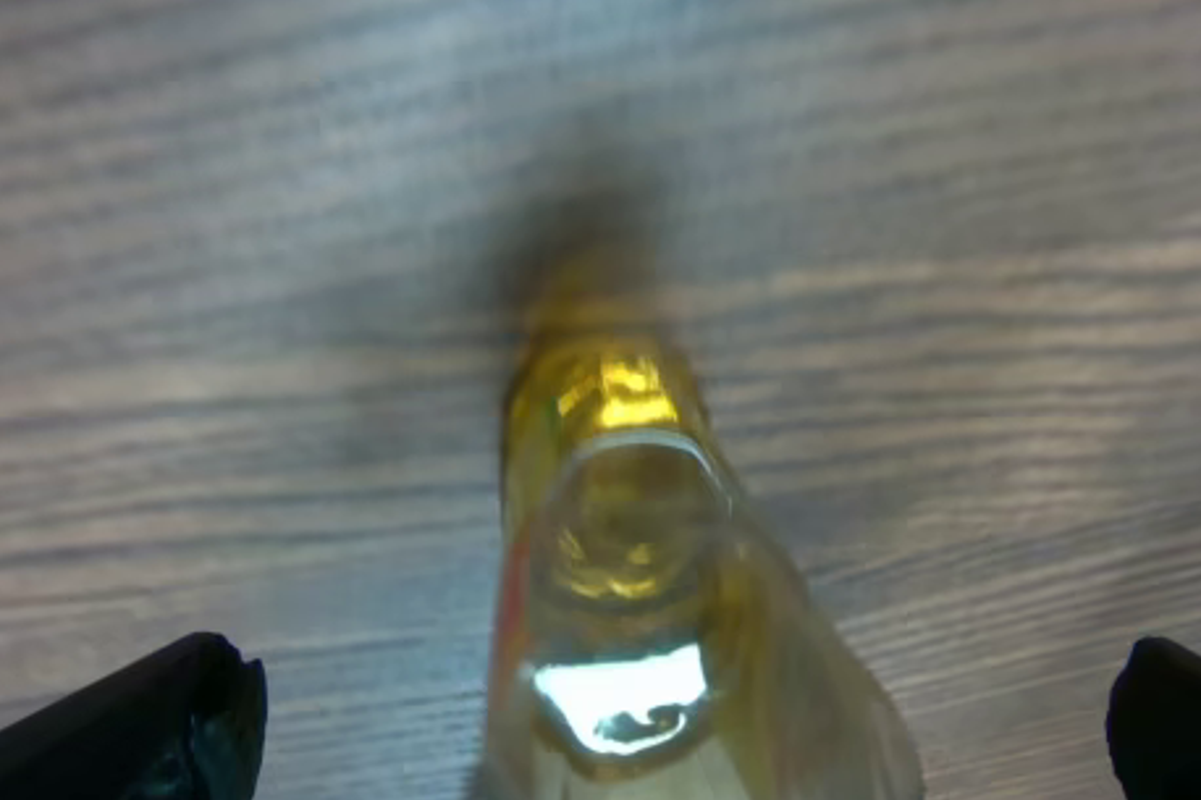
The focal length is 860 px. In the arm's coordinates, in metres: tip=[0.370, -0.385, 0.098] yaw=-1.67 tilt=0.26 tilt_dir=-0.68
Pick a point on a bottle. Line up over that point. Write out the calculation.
Bottle: pixel (669, 622)
Spot straight below the gripper: (590, 442)
Error right in the picture ~ 0.019 m
Error up in the picture ~ -0.046 m
Picture right, in the arm's axes = (cos(yaw), sin(yaw)) = (cos(-1.67), sin(-1.67)) = (-0.099, -0.995)
Picture up, in the arm's axes = (-sin(yaw), cos(yaw)) = (0.995, -0.099)
Move = error right * picture right + error up * picture up = 0.019 * (-0.099, -0.995) + (-0.046) * (0.995, -0.099) = (-0.048, -0.014) m
Target = tip + move = (0.370, -0.385) + (-0.048, -0.014) = (0.322, -0.399) m
Distance to move = sqrt((-0.048)**2 + (-0.014)**2) = 0.050 m
Lined up before moving (within 0.02 m)? 0.050 >= 0.02, so no
